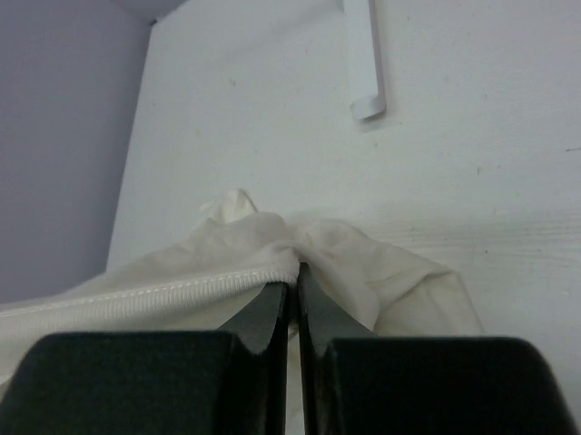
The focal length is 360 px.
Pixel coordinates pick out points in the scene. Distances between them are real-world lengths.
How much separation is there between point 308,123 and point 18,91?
1.800 feet

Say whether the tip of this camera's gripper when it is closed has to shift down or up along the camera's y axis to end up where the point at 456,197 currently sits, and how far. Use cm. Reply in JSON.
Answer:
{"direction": "up", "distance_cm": 4.0}

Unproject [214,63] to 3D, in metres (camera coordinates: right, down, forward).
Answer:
(-0.136, -0.262, 0.582)

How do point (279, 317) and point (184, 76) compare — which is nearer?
point (279, 317)

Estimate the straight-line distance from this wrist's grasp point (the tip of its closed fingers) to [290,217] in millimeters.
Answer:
259

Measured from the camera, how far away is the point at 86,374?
32 millimetres

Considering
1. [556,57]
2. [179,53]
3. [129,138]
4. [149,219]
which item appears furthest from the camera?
[129,138]

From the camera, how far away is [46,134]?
0.644 meters

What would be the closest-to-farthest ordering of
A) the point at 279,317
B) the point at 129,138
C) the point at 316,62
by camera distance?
the point at 279,317, the point at 316,62, the point at 129,138

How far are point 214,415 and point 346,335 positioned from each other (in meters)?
0.049

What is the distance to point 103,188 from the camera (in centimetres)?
71.6

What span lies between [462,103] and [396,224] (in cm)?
12.0

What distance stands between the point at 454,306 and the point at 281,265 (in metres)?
0.201

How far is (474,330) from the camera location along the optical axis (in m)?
0.267

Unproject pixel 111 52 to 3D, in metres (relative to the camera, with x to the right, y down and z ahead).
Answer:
(-0.396, -0.363, 0.749)

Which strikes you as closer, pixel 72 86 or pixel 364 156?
pixel 364 156

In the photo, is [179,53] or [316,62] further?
[179,53]

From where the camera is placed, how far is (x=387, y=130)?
1.156 ft

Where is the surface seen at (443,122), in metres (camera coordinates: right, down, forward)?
(0.130, -0.090, 0.318)

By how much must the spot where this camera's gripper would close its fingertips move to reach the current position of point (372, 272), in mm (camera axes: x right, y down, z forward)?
(67, 25, 164)

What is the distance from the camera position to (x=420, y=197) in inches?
12.47

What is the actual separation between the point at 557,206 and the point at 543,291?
0.203 ft

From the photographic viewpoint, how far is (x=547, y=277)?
0.808 feet

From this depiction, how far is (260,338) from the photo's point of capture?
7.7cm

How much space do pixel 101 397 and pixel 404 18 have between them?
1.401 ft

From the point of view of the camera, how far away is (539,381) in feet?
0.101

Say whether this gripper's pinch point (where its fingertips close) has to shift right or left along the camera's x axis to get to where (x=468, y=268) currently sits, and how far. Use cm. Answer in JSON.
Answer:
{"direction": "right", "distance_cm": 13.6}
